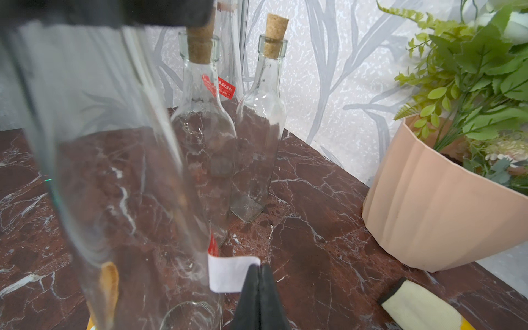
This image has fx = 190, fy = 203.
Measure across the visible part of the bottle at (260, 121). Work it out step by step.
Actual size ≈ 25.6 cm
Edge pixels: (251, 220), (268, 37)
Size in the image = √((268 − 251)² + (220 − 37)²) = 184 px
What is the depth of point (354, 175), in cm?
50.4
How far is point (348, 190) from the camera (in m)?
0.434
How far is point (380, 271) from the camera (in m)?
0.299
